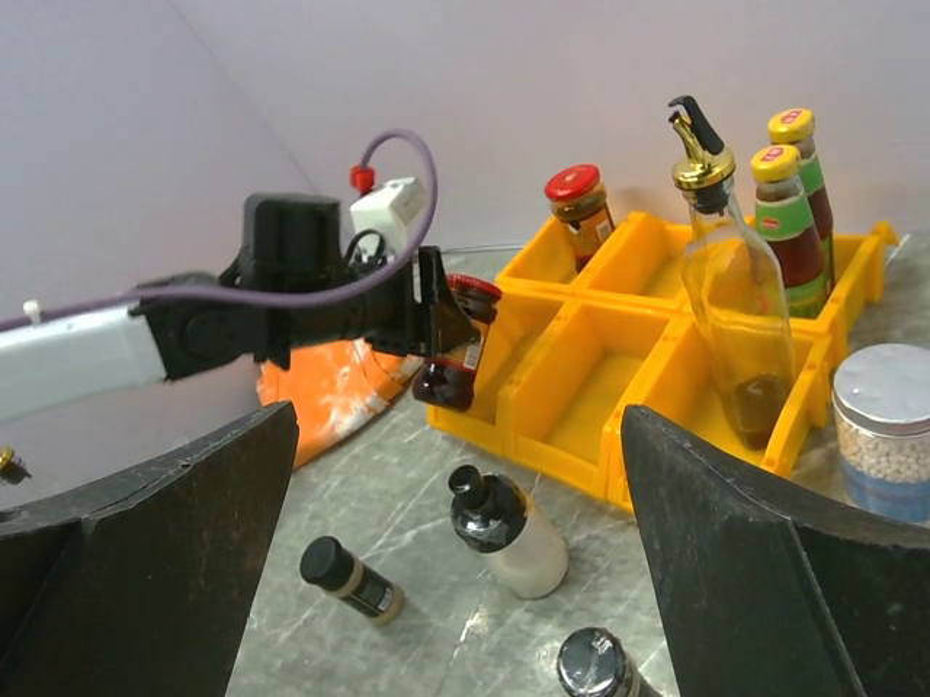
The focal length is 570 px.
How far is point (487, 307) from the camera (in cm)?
58.6
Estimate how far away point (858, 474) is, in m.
0.353
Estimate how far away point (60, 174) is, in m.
0.712
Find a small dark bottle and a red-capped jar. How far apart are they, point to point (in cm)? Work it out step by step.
Small dark bottle: pixel (330, 567), depth: about 47.1 cm
Red-capped jar: pixel (576, 192), depth: about 63.6 cm
Offset across the image: about 42.3 cm
Depth offset = 63.6 - 47.1 = 16.5 cm
Distance = sqrt(offset across the image^2 + depth offset^2) = sqrt(42.3^2 + 16.5^2) = 45.4 cm
